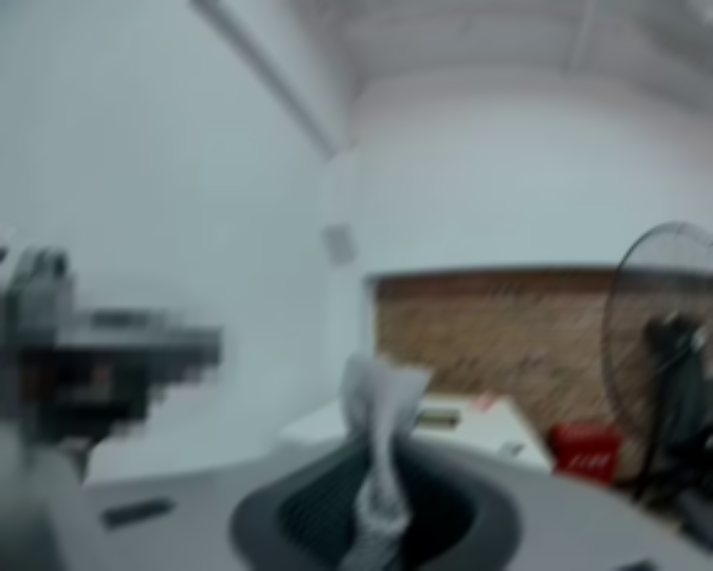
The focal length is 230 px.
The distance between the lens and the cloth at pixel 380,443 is 9 centimetres.
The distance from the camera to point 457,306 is 123 centimetres.
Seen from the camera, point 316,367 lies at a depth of 106 centimetres.
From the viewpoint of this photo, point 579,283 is 97 centimetres away.
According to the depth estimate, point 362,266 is 133 centimetres from the camera.
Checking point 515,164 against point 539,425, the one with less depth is point 539,425.
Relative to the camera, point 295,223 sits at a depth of 104 centimetres.
